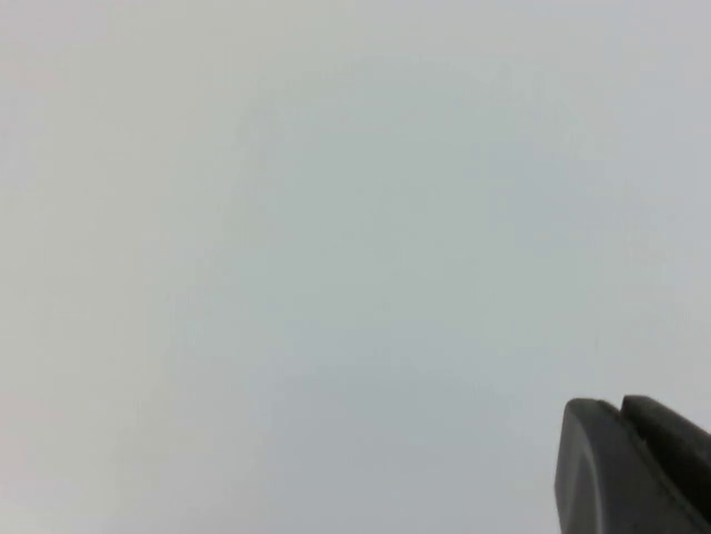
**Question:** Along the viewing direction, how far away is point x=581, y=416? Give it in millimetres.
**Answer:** 103 millimetres

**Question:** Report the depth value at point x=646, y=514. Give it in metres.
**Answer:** 0.077 metres

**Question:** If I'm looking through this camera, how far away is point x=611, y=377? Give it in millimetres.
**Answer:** 423 millimetres

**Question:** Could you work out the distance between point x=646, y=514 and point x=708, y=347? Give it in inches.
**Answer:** 15.5 inches

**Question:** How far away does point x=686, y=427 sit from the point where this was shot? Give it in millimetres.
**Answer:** 98 millimetres

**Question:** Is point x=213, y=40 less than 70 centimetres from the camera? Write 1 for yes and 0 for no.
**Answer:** 1

